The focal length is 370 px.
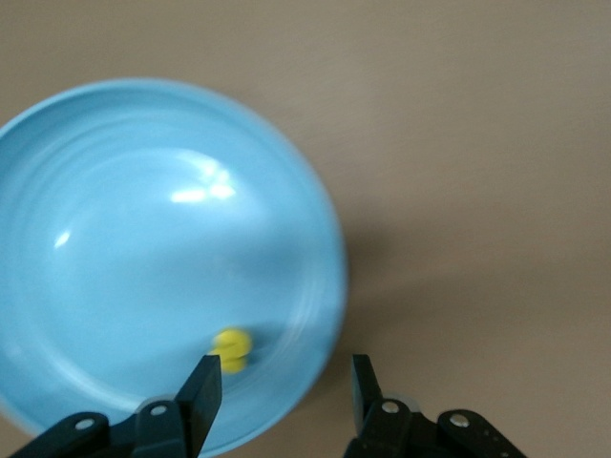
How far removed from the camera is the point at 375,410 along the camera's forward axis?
4.46 inches

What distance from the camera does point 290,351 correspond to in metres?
0.204

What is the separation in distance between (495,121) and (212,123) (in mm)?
156

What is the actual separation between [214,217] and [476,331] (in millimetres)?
167

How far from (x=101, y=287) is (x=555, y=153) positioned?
0.267 meters

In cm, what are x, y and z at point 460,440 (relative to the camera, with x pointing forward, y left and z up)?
(9.7, -4.0, -5.5)

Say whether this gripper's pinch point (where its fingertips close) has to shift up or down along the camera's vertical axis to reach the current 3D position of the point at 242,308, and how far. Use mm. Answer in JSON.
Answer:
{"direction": "up", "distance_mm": 20}

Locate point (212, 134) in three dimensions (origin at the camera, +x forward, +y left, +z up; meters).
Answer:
(0.191, 0.050, 0.051)

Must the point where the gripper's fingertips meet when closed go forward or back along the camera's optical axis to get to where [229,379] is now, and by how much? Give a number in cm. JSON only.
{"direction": "forward", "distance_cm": 4.6}

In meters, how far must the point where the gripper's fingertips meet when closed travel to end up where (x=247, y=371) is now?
0.055

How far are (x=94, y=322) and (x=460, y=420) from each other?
19.2cm

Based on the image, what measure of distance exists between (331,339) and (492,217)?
0.116 m

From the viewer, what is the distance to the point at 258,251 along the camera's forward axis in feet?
0.672

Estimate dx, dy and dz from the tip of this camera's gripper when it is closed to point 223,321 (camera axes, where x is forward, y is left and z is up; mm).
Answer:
(44, 37, 13)

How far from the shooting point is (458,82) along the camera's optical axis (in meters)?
0.204

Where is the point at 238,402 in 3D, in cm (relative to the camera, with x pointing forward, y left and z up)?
(20.6, 3.9, -9.5)

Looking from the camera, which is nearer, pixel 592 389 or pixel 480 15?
pixel 480 15

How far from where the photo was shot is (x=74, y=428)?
0.334 ft

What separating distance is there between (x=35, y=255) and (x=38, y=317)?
0.112 ft

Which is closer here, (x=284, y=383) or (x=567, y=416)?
(x=284, y=383)

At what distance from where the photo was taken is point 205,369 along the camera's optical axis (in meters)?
0.144

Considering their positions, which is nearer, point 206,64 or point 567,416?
point 206,64

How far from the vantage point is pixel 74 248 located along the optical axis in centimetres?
20.1

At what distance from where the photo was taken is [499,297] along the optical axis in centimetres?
21.8

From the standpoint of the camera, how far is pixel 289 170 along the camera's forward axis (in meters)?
0.186
